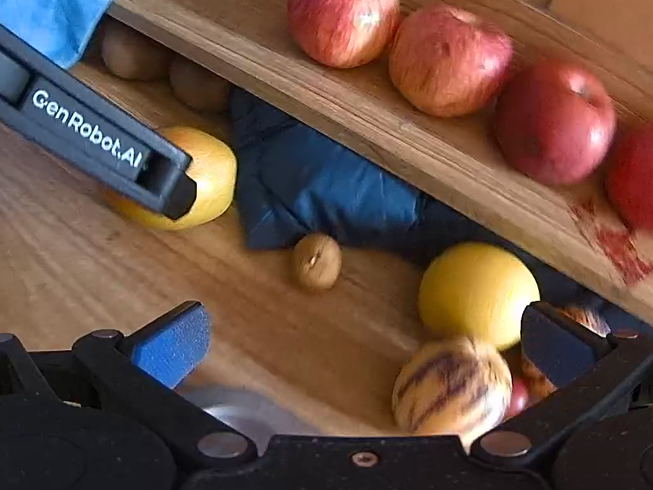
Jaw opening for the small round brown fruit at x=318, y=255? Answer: 2.5 cm
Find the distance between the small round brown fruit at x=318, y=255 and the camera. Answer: 24.0 cm
